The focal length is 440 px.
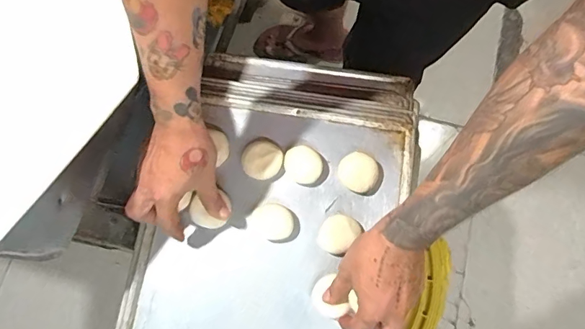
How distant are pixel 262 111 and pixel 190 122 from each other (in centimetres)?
16.6

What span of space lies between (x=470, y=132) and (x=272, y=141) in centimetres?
27.7

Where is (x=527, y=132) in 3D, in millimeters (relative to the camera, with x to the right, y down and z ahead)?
(175, -24, 325)

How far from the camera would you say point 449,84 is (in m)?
1.297

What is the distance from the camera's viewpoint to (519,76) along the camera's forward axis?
0.334 m

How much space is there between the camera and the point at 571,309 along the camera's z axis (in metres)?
1.134

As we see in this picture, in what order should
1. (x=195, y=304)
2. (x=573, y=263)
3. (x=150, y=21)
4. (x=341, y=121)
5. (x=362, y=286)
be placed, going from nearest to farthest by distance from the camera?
(x=150, y=21), (x=362, y=286), (x=195, y=304), (x=341, y=121), (x=573, y=263)

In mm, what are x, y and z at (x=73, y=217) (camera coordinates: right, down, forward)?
(-239, 58, 488)

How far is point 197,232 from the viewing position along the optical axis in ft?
1.840

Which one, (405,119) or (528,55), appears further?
(405,119)

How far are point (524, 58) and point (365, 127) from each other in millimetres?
268

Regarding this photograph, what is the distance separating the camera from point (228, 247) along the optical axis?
1.806 ft

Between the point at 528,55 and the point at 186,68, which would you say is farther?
the point at 186,68

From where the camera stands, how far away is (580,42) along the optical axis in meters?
0.299

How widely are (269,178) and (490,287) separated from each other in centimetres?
85.8

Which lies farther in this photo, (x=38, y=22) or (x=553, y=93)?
(x=38, y=22)

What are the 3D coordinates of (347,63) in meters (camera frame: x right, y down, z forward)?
(0.097, -0.177, 0.770)

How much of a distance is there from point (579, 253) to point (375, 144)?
3.009 feet

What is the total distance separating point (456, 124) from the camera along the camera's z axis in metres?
1.265

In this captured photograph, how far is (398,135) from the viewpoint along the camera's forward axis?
58.5 cm

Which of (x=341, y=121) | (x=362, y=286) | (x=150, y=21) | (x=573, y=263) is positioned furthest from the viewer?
(x=573, y=263)

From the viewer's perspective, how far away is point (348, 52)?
30.08 inches

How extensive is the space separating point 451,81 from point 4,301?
4.313 ft
